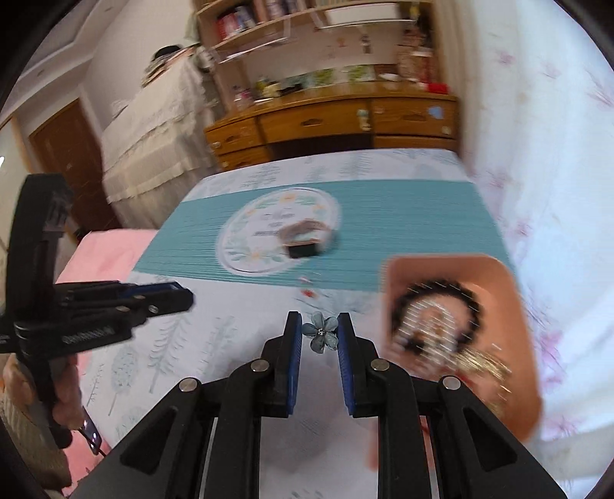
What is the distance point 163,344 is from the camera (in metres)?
0.256

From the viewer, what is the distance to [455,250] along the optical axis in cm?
25.5

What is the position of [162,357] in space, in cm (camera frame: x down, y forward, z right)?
(12.2, 24.3, -20.3)

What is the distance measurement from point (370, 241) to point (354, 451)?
0.786 ft

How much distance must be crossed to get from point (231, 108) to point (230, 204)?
1088 millimetres

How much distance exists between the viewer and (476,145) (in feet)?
1.672

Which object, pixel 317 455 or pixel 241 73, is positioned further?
pixel 241 73

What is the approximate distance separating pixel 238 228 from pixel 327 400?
30.6 centimetres

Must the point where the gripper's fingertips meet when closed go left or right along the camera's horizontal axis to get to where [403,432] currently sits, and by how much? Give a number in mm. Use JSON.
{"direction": "right", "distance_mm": 22}

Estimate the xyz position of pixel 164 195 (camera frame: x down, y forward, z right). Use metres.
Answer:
(-0.468, 1.324, -1.055)

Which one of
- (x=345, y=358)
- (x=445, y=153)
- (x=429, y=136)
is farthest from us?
(x=429, y=136)

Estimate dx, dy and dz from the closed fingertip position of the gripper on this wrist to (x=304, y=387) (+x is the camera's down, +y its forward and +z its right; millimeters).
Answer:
(76, 65, -13)

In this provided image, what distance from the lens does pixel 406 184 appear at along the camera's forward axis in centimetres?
36.5

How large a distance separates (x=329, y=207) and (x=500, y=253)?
261mm

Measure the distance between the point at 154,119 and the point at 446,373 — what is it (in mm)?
1756

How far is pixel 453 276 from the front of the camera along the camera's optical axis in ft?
0.714

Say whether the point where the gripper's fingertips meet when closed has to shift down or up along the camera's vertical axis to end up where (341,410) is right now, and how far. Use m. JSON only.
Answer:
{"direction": "down", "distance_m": 0.089}

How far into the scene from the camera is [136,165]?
1185 millimetres

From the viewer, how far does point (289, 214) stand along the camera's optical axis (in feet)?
1.230

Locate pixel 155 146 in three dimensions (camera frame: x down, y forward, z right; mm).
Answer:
(-733, 1072, -1005)

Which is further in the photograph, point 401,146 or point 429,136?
point 401,146

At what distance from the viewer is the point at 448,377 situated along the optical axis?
6.6 centimetres

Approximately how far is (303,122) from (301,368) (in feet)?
3.203

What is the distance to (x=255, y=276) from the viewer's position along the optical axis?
30.0 cm

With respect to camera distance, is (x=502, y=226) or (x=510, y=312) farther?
(x=502, y=226)

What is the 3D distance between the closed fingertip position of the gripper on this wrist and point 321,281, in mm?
144

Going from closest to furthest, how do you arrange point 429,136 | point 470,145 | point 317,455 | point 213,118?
1. point 317,455
2. point 470,145
3. point 429,136
4. point 213,118
